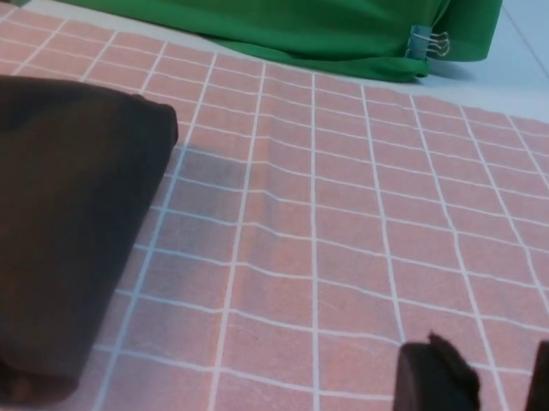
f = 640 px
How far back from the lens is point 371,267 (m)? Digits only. 0.39
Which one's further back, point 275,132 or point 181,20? point 181,20
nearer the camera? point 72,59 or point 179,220 point 179,220
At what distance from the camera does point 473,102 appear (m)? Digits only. 0.66
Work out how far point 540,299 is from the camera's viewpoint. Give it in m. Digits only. 0.39
